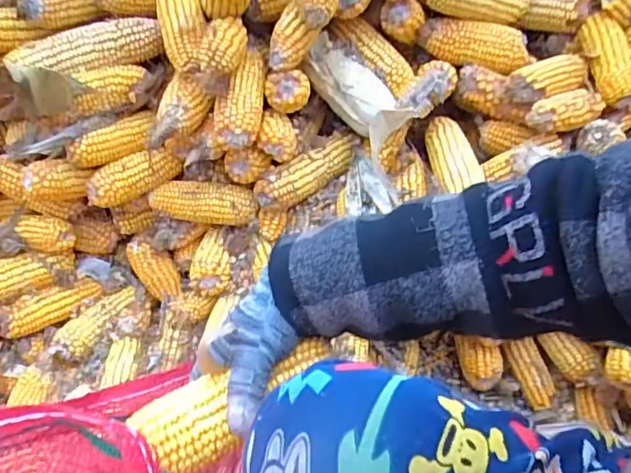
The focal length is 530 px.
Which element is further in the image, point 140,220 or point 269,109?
point 140,220

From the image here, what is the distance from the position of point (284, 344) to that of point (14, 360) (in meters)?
0.51

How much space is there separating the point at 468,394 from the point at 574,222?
21.88 inches

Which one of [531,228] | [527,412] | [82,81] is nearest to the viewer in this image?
[531,228]

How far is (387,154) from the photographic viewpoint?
0.70 meters

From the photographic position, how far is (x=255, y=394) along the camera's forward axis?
0.35 meters

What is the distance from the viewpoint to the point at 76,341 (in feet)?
2.21

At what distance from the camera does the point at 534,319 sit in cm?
35.2

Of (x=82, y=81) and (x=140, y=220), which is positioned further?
(x=140, y=220)

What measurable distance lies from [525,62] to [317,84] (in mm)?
269

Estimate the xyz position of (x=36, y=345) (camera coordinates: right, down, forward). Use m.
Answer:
(-0.377, 0.147, 0.685)

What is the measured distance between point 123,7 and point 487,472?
616 millimetres

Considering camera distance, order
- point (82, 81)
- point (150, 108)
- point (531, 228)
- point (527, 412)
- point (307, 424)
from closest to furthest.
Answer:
1. point (307, 424)
2. point (531, 228)
3. point (82, 81)
4. point (150, 108)
5. point (527, 412)

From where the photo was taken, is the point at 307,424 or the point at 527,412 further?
the point at 527,412

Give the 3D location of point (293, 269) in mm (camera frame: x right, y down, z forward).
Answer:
(-16, 23, 368)

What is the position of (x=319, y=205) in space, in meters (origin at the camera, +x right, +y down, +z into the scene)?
(0.003, -0.039, 0.704)

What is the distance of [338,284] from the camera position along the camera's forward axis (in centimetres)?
35.9

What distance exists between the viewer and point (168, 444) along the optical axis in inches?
13.48

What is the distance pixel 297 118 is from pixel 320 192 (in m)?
0.10

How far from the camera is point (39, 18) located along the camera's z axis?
58.8cm

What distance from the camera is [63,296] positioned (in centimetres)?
69.5

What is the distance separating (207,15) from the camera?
621mm

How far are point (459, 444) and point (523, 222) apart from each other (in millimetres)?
141
